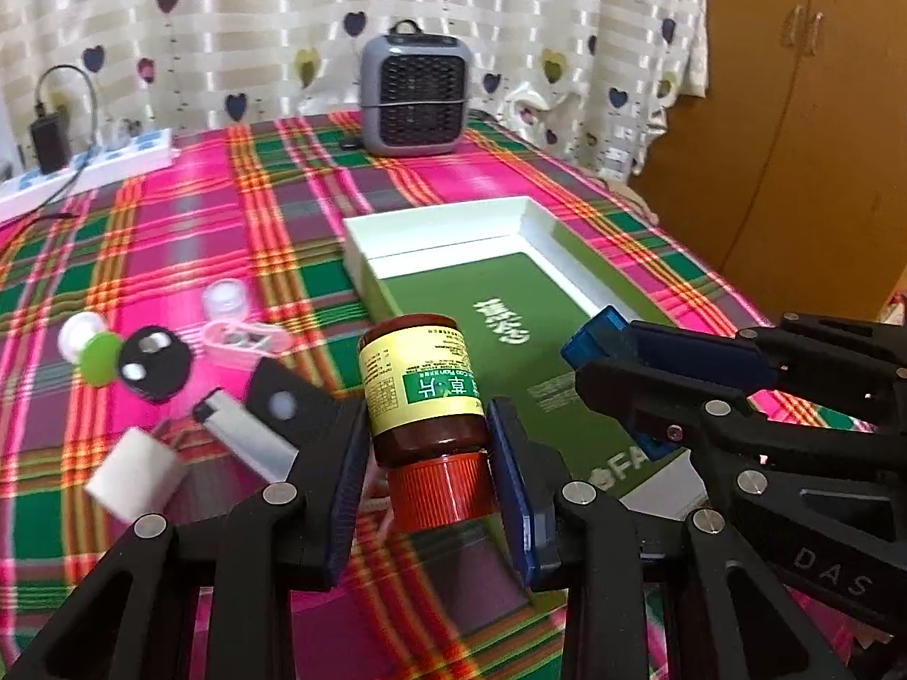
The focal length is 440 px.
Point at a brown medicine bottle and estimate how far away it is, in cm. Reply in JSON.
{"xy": [426, 411], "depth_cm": 10.4}
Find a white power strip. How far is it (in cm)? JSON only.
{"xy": [149, 151], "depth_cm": 39.4}
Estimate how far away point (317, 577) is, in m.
0.06
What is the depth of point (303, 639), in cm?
12.2
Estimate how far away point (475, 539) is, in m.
0.16
